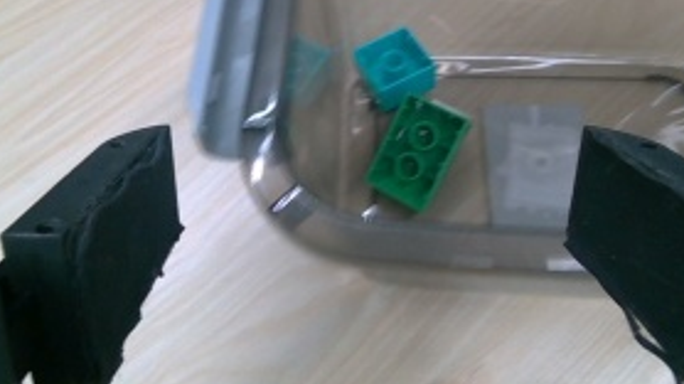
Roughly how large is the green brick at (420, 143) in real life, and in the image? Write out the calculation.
Actual size ~ 5.0 cm
Edges: (393, 198), (441, 104)
Size in pixels = sqrt((441 - 393)**2 + (198 - 104)**2) = 106 px
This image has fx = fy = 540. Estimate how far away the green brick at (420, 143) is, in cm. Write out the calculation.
Depth = focal length * actual size / size in pixels = 540 * 5.0 / 106 = 25.5 cm
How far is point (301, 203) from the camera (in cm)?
13.4
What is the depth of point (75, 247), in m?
0.065
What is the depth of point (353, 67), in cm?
30.3
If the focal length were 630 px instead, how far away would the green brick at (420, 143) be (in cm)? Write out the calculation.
Depth = focal length * actual size / size in pixels = 630 * 5.0 / 106 = 29.7 cm
